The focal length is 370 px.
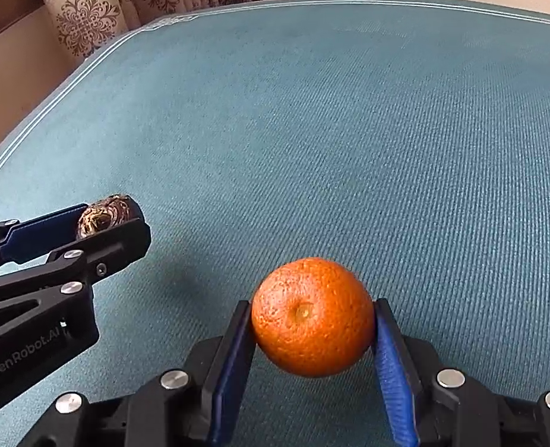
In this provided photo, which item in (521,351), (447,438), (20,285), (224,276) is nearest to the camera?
(447,438)

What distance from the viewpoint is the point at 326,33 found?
332mm

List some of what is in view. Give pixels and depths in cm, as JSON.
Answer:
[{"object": "orange", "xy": [312, 316], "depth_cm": 9.7}]

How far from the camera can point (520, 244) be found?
148 millimetres

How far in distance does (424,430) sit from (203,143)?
227mm

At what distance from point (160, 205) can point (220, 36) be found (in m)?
0.263

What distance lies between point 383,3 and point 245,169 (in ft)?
1.036

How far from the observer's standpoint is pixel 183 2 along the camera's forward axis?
0.670 meters

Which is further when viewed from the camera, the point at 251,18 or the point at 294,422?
the point at 251,18

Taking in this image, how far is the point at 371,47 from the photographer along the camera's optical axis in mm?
294

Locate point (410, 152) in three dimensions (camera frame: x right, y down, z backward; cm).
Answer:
(7.9, -4.2, -20.1)

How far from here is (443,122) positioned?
0.695ft

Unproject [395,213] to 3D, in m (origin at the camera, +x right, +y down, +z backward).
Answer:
(0.061, -0.005, -0.177)

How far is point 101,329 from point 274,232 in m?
0.108

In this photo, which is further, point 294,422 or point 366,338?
point 294,422

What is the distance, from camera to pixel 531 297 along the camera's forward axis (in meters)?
0.131

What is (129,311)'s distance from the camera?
17.8cm

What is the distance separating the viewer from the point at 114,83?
364 millimetres
